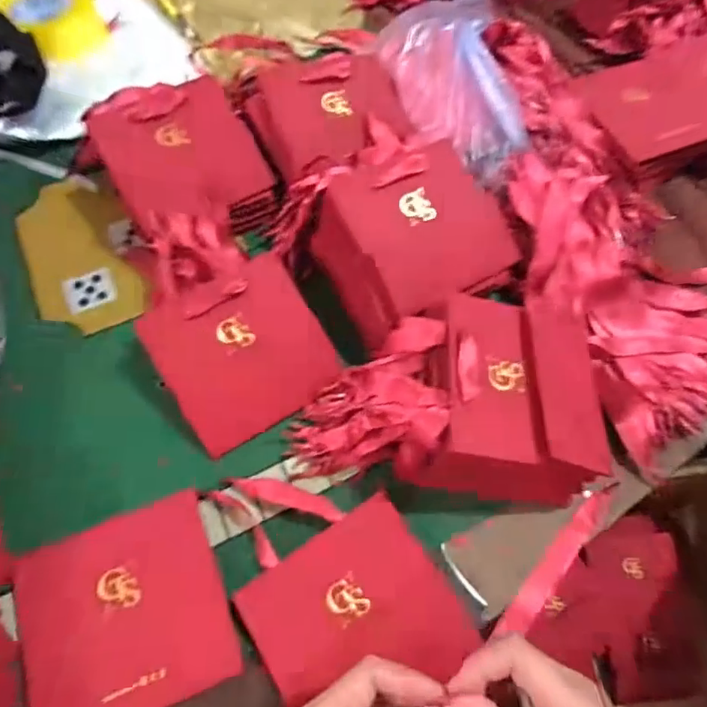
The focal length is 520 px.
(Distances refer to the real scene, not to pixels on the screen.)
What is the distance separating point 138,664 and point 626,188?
655 mm

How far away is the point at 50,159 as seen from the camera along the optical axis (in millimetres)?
616

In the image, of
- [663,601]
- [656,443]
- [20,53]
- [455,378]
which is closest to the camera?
[455,378]

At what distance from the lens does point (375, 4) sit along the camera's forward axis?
78.4 cm

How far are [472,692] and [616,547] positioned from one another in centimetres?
71.7

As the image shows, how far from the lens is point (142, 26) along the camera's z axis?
0.729m

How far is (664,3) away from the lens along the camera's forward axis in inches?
26.40

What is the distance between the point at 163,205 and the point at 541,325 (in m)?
0.377

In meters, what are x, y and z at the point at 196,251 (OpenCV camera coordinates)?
(-0.153, -0.100, 0.514)

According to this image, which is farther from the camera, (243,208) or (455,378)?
(243,208)

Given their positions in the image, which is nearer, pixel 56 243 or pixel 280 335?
pixel 280 335

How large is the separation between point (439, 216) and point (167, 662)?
0.425 meters

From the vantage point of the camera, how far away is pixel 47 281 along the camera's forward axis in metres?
0.541

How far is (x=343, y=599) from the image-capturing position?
1.329ft

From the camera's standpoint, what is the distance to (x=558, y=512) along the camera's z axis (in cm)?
44.5

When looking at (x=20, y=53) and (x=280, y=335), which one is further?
(x=20, y=53)

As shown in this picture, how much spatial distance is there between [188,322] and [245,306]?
0.052m

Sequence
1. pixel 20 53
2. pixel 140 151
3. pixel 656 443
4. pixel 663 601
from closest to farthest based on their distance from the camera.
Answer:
pixel 656 443
pixel 140 151
pixel 20 53
pixel 663 601

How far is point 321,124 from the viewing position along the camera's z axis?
0.546 meters

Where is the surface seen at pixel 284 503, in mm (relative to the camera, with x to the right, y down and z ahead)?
(-58, 127, 450)

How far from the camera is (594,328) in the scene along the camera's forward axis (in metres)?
0.504

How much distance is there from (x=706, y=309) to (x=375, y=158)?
0.363 m

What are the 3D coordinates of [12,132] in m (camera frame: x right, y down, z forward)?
(-0.381, -0.248, 0.592)
